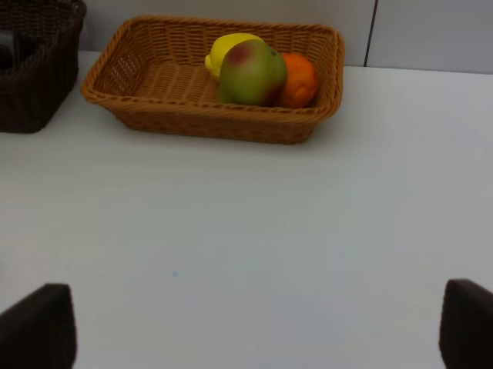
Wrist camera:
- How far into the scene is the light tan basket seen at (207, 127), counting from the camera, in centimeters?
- Its depth is about 56 cm.
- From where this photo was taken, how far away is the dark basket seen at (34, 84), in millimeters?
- It's 554 mm away.
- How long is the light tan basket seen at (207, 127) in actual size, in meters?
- close to 0.30 m
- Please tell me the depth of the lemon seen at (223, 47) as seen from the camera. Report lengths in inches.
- 24 in or so.
